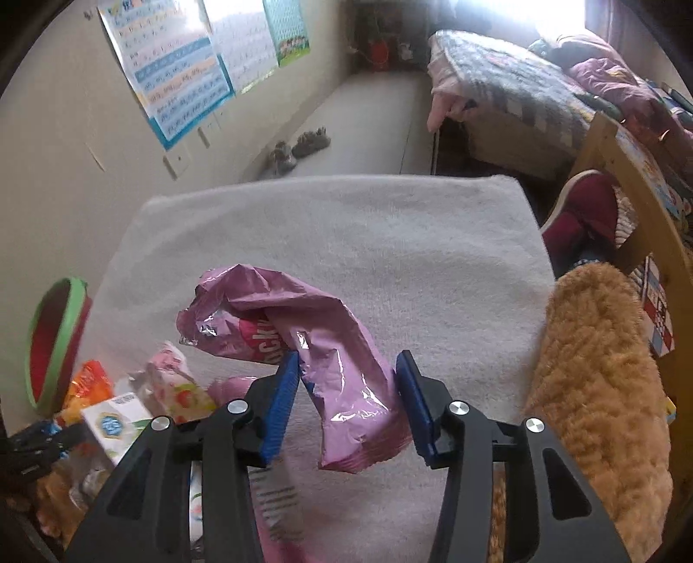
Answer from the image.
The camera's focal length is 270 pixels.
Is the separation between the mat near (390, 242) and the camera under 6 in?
No.
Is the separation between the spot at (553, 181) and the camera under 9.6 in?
No.
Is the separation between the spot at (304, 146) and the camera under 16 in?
No.
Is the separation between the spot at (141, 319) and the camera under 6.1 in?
No.
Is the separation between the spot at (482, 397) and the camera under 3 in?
No.
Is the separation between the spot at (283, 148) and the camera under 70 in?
Yes.
